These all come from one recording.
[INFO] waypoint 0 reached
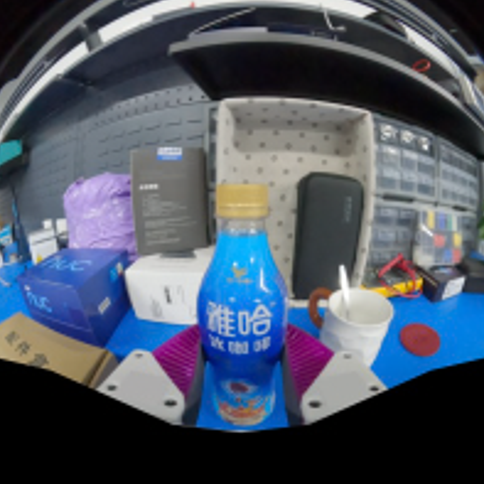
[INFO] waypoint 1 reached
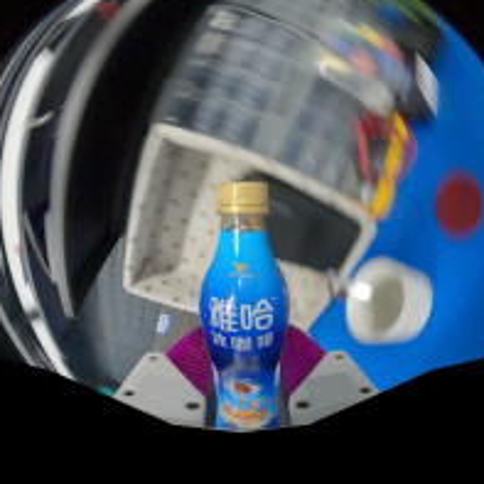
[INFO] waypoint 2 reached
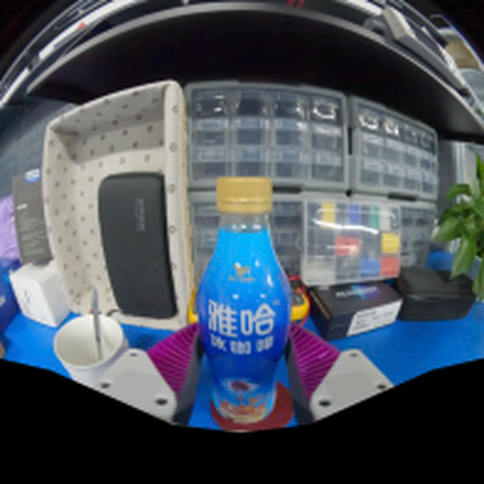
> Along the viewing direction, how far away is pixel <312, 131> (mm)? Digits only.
307
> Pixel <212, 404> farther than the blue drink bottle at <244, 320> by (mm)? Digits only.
83
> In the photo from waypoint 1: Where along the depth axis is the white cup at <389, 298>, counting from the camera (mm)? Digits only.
207
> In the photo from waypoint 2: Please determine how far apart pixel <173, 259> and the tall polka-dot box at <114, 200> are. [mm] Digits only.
112
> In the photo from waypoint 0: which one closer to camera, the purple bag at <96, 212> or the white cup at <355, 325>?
white cup
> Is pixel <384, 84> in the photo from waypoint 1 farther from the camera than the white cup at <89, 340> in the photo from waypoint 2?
Yes.
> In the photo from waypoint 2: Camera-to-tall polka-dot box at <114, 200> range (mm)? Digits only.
242
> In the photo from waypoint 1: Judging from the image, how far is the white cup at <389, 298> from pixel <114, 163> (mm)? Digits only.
502
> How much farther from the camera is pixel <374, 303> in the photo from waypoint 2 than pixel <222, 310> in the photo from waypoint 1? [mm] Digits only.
170
